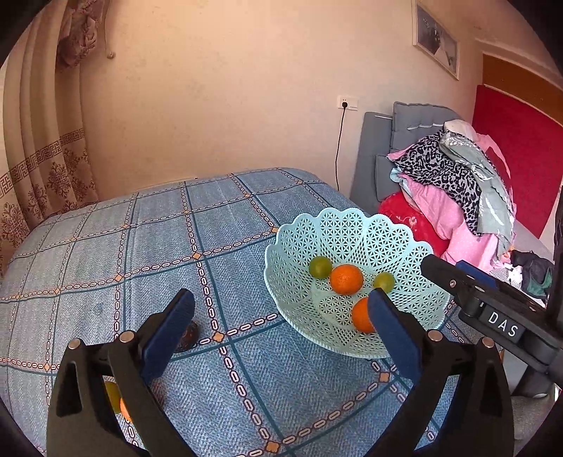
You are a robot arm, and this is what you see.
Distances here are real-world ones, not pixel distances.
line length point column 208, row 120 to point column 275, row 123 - 37 cm.
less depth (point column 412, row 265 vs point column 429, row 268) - Point column 429, row 268.
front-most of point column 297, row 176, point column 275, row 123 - Point column 297, row 176.
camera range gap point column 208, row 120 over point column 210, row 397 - 80 cm.
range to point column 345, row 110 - 122 cm.
